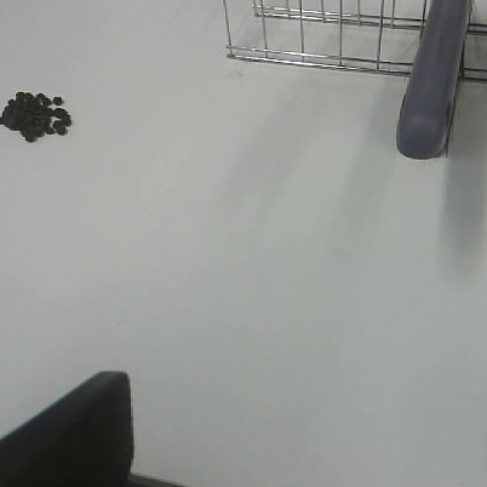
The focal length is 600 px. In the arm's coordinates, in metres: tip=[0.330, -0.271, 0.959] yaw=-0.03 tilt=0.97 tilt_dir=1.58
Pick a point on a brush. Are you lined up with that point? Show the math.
Brush: at (436, 72)
Going straight down, the gripper lands: below the picture
Offset right in the picture ≈ 0.063 m
Offset up in the picture ≈ 0.242 m
Picture right, in the arm's axes = (cos(yaw), sin(yaw)) = (cos(-0.03), sin(-0.03)) = (1.000, -0.030)
Picture up, in the arm's axes = (-sin(yaw), cos(yaw)) = (0.030, 1.000)
Move = offset right × picture right + offset up × picture up = 0.063 × (1.000, -0.030) + 0.242 × (0.030, 1.000) = (0.070, 0.240) m
Goal = tip + move = (0.330, -0.271) + (0.070, 0.240) = (0.400, -0.031) m
Length of the move = √(0.070² + 0.240²) = 0.250 m
Lined up (within 0.02 m)? 0.250 ≥ 0.02, so no
